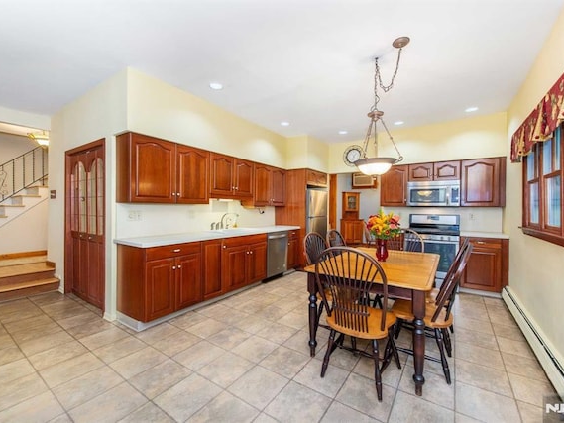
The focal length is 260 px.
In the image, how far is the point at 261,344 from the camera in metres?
2.48

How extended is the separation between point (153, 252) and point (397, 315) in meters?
2.38

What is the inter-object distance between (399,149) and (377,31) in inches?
119

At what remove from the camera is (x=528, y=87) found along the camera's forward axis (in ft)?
9.25

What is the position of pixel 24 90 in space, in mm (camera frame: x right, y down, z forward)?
(-3201, -1503, 3323)

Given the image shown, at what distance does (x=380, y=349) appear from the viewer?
2.36m

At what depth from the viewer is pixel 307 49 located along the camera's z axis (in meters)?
2.44

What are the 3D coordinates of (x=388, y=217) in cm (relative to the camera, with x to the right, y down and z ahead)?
(105, 6, 256)

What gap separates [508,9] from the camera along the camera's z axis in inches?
75.1

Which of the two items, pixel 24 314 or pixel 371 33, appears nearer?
pixel 371 33

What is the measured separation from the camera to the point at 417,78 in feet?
9.66

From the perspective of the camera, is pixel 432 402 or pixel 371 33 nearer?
pixel 432 402

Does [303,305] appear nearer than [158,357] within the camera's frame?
No

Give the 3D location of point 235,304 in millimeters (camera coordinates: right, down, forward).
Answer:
(-618, 1243, 3491)

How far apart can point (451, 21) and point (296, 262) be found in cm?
414

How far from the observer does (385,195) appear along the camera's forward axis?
16.1 ft

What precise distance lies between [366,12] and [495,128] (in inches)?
133

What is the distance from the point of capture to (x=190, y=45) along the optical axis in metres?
2.43

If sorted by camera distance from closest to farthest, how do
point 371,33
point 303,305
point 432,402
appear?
point 432,402 < point 371,33 < point 303,305

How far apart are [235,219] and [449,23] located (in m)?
3.70

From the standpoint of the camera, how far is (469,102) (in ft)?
11.8

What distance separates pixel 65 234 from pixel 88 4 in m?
3.15

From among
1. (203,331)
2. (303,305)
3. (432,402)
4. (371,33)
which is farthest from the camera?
(303,305)
